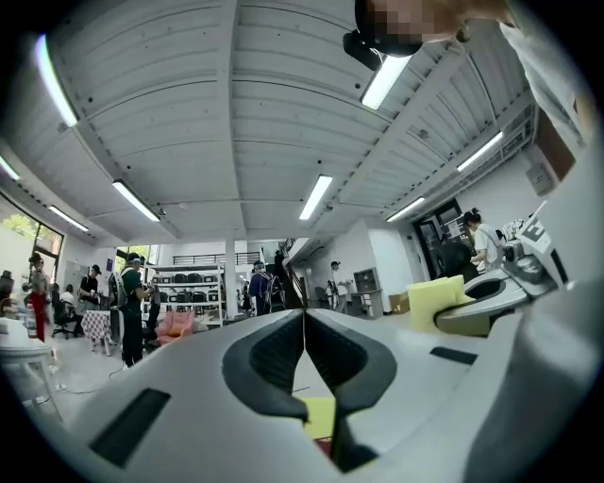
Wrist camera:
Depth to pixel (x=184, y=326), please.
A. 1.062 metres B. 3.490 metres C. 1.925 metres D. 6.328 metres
C
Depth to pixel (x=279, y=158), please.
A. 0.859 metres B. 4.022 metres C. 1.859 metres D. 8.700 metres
C
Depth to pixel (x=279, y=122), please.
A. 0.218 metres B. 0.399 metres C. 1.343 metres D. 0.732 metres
C
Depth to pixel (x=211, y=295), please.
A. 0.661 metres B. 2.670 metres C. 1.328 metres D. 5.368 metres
B
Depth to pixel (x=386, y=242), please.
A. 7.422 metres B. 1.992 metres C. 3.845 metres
C
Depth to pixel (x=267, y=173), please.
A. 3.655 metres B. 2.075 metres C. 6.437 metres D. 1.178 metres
B
